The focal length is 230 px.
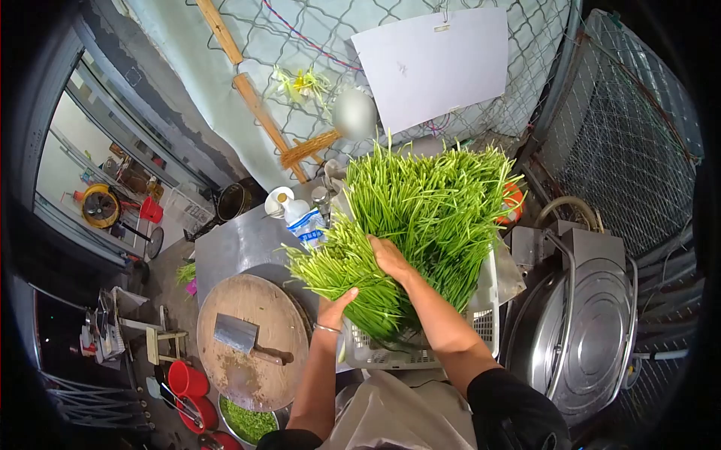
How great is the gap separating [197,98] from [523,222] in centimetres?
186.8

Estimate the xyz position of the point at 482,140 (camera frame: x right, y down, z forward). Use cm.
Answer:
(76.0, -47.9, 120.1)

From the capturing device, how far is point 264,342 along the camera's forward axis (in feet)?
1.92

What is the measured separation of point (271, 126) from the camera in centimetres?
72.6

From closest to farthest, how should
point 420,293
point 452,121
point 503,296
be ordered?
point 420,293 < point 503,296 < point 452,121

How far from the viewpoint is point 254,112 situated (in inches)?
25.43

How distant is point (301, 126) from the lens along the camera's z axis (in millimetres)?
795

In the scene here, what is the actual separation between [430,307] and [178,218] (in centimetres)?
203.2

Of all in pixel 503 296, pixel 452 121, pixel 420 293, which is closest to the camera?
pixel 420 293

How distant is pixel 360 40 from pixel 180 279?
1.89 metres

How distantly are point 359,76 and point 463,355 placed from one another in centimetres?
82.5

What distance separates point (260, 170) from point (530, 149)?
5.198 ft

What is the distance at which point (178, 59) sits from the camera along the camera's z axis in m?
0.35

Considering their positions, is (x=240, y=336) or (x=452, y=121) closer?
(x=240, y=336)

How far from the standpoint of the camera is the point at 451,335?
34.3 centimetres

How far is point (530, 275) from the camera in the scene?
26.65 inches

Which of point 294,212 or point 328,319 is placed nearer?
point 328,319

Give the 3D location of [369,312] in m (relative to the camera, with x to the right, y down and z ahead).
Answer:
(0.028, 0.204, 0.484)

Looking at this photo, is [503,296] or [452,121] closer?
[503,296]

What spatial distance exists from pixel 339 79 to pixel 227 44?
0.39m

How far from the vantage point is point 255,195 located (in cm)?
184.7

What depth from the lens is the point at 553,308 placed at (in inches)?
17.27

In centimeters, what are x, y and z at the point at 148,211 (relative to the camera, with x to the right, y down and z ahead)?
(-225.6, -9.6, 175.1)
